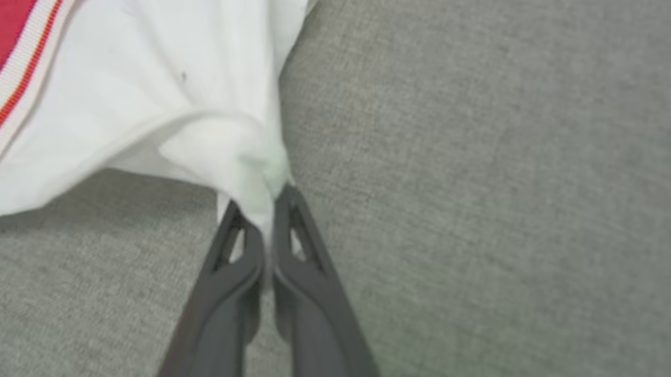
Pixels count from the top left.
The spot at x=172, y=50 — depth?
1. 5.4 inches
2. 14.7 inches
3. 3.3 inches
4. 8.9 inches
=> 1.
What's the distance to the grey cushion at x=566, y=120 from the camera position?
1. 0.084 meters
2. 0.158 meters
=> 2.
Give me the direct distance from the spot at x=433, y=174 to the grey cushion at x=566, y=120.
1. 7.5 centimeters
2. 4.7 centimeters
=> 2.
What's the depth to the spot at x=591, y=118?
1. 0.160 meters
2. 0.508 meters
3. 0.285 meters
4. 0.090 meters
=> 1.
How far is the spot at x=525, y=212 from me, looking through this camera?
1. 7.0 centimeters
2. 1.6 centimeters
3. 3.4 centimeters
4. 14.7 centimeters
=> 4.
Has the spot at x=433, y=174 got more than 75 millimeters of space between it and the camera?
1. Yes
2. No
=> 1.
